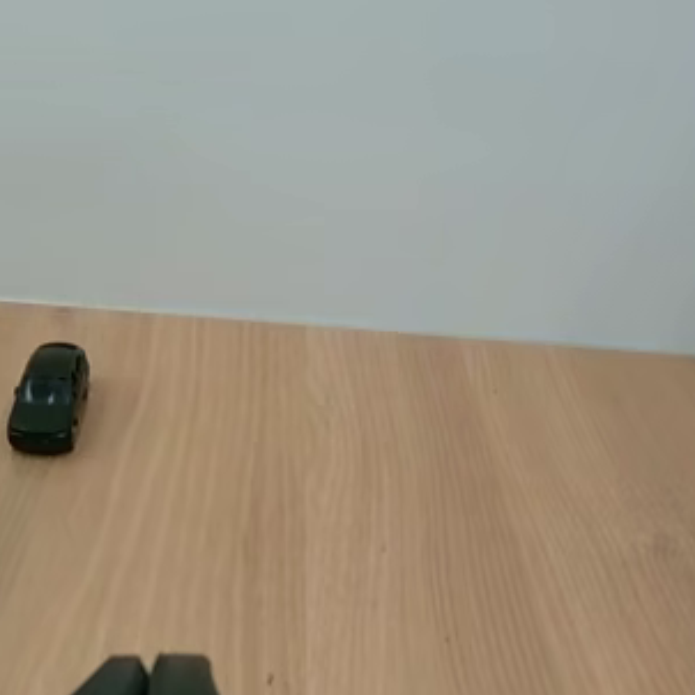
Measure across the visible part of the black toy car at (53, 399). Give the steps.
Physical size: about 3.1 cm
Edges: (15, 389), (83, 408)
Size in the image = sqrt((83 - 15)^2 + (408 - 389)^2) = 71 px
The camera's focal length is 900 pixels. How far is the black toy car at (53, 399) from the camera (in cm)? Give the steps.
Depth = focal length * physical size / size in the image = 900 * 3.1 / 71 = 39.3 cm
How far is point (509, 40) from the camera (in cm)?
40.4
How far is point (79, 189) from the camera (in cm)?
45.3
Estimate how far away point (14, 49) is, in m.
0.41
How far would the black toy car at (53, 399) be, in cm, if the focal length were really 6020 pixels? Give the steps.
Depth = focal length * physical size / size in the image = 6020 * 3.1 / 71 = 262.8 cm
